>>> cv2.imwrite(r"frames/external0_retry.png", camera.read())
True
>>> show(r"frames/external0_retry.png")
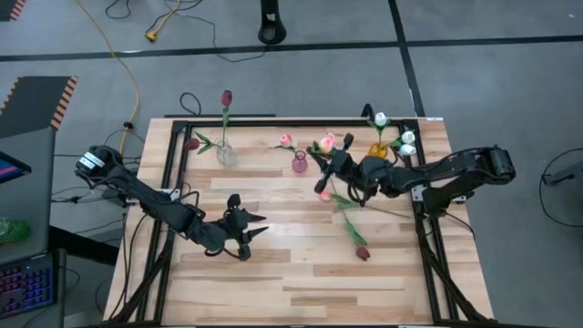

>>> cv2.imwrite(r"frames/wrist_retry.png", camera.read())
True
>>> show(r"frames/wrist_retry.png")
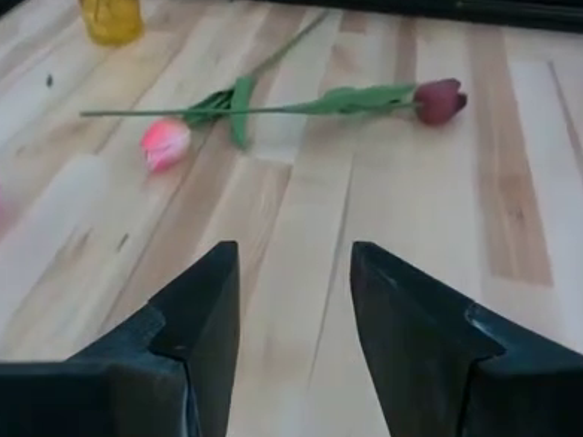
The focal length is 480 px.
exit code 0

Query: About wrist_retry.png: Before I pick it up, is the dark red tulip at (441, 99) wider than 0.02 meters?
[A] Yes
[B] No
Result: A
